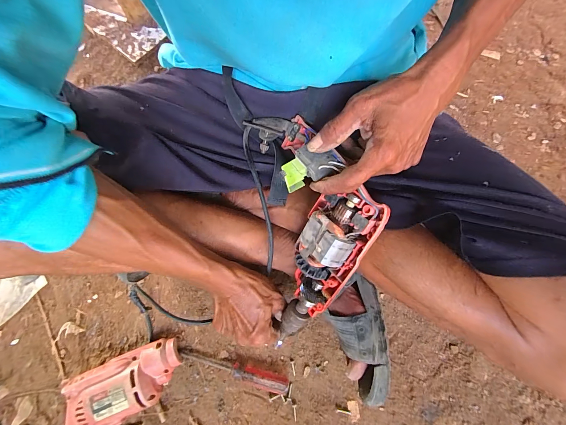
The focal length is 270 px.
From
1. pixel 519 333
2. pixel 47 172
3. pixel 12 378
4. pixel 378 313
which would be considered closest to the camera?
pixel 47 172

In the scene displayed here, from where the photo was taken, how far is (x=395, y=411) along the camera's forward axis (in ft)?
1.216

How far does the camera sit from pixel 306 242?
297mm

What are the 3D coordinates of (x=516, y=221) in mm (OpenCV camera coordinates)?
(210, 8, 238)

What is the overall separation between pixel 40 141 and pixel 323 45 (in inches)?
9.56

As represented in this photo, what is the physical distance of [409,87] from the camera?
0.236 m

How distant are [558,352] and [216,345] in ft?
1.265

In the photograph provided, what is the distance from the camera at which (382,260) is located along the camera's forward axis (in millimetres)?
287

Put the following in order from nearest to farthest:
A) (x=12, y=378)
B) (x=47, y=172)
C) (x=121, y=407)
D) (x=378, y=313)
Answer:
1. (x=47, y=172)
2. (x=378, y=313)
3. (x=121, y=407)
4. (x=12, y=378)

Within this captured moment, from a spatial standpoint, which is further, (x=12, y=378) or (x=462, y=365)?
(x=12, y=378)

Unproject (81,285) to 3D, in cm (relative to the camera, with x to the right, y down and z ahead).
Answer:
(-34.4, 12.5, 45.3)

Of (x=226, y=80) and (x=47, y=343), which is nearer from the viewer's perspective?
(x=226, y=80)

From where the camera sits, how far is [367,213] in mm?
266

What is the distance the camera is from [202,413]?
381 mm

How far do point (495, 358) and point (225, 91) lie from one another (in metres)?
0.405

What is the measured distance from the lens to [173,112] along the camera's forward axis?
0.330 metres

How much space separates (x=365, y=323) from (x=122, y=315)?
0.378 meters

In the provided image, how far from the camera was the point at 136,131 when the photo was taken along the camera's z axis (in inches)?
11.19

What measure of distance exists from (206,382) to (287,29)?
1.502 ft

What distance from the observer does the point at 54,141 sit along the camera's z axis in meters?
0.186

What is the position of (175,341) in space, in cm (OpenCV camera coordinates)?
(-16.2, 19.4, 40.0)

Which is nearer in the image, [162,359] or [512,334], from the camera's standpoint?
[512,334]

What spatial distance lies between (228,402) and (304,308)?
197 mm
